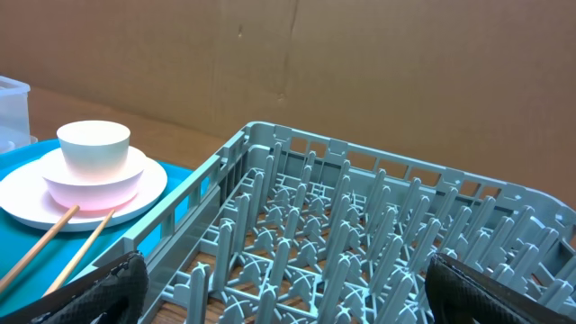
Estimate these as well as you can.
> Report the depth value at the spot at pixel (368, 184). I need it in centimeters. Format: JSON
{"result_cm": 48.6}
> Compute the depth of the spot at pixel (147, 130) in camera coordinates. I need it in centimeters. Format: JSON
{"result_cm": 63.2}
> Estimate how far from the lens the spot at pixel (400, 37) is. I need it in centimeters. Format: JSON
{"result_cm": 50.1}
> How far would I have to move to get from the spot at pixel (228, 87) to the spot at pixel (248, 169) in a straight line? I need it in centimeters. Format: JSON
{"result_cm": 21.8}
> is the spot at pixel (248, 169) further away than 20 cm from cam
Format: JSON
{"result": true}
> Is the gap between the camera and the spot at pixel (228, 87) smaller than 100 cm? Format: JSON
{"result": true}
